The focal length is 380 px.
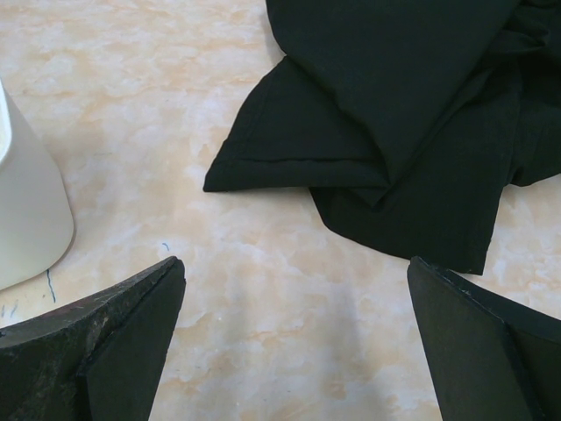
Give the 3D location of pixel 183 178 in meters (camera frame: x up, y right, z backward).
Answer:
(0.022, -0.067, -0.269)

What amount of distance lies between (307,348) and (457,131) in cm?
14.7

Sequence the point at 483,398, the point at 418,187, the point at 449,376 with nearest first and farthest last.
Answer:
1. the point at 483,398
2. the point at 449,376
3. the point at 418,187

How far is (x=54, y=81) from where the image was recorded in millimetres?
325

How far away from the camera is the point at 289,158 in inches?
9.43

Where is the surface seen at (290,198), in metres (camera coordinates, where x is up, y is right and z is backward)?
(0.008, 0.007, -0.260)

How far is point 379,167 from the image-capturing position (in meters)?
0.21

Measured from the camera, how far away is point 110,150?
283 millimetres

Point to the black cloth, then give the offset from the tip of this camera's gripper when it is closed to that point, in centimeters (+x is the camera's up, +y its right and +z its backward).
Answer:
(427, 114), offset (7.4, 7.4, -5.5)

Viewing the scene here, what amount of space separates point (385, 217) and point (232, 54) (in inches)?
8.79

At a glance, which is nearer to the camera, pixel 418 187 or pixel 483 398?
pixel 483 398

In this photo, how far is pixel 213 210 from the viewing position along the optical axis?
25.5 centimetres

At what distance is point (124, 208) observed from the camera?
0.26m

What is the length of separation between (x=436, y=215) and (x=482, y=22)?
118 millimetres

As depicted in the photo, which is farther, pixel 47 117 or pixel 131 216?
pixel 47 117

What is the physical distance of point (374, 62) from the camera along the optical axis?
0.782 feet

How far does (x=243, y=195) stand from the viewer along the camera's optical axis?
26.2 cm

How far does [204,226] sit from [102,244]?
6.2 cm
